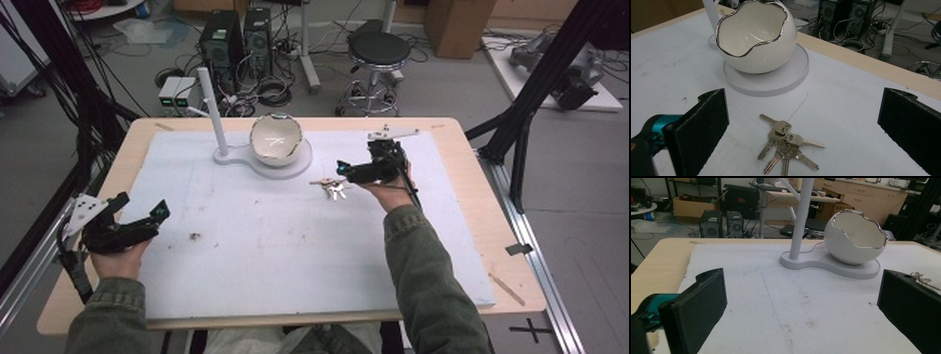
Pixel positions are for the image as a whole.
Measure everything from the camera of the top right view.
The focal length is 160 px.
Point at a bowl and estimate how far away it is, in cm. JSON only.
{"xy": [755, 37], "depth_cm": 31.2}
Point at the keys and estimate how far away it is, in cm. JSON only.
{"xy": [785, 145], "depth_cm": 20.5}
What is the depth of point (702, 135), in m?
0.066
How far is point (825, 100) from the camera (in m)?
0.260
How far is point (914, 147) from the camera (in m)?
0.069
